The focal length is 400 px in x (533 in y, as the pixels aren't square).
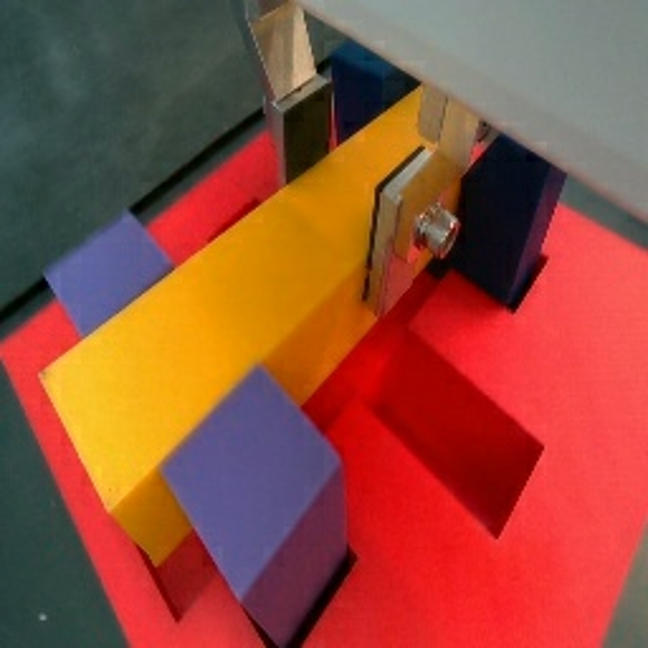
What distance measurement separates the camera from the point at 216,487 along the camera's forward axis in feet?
0.282

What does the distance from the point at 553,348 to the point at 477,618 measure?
0.087m

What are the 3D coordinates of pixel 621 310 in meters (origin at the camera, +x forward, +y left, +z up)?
(0.166, -0.129, 0.005)

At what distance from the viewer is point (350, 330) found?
134 mm

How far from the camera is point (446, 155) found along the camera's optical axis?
0.111 m

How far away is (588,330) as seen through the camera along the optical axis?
0.162 meters

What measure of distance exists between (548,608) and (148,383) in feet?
0.409

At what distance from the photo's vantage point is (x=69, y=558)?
189mm

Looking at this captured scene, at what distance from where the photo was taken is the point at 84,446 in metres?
0.090

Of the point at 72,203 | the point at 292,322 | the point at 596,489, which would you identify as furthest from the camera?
the point at 72,203

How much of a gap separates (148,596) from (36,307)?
0.210m

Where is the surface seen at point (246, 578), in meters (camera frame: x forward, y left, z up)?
(0.077, 0.014, -0.037)

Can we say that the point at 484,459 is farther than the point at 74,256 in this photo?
Yes

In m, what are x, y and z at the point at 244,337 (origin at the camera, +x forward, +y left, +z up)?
(0.106, 0.019, -0.002)

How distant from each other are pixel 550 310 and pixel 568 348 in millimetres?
15

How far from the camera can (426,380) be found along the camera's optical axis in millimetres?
175

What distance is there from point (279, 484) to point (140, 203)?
282 millimetres

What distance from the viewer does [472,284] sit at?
7.01 inches

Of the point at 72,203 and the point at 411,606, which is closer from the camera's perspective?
the point at 411,606

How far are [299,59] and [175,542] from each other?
0.116 meters

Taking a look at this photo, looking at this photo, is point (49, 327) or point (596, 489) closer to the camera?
point (596, 489)

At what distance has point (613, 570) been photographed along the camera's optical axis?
4.77 inches

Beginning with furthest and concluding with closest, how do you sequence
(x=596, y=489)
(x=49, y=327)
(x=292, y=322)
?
(x=49, y=327)
(x=596, y=489)
(x=292, y=322)
